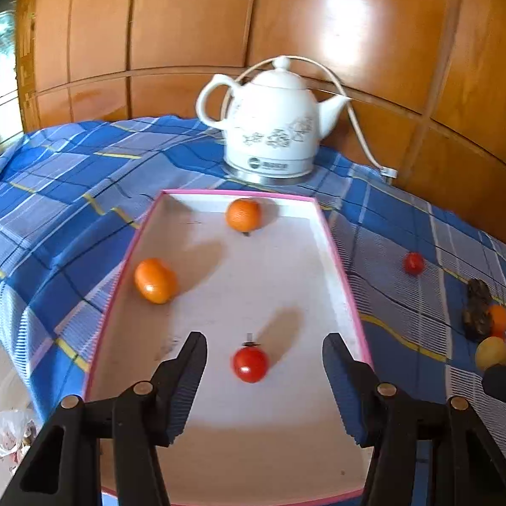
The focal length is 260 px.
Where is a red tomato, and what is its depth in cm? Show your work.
Location: (250, 365)
Edge pixels: (236, 350), (264, 376)
Size in the image = √((264 - 236)² + (376 - 350)²) = 38 px
Actual size ≈ 2.5 cm
Depth = focal length · actual size / size in the image = 260 · 2.5 / 38 = 17.1 cm
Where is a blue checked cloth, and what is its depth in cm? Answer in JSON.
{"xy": [54, 194], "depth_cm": 32.4}
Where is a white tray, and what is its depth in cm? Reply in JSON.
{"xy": [299, 453], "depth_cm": 14.0}
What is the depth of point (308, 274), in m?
0.255
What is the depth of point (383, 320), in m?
0.227
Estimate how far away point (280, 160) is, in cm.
35.4
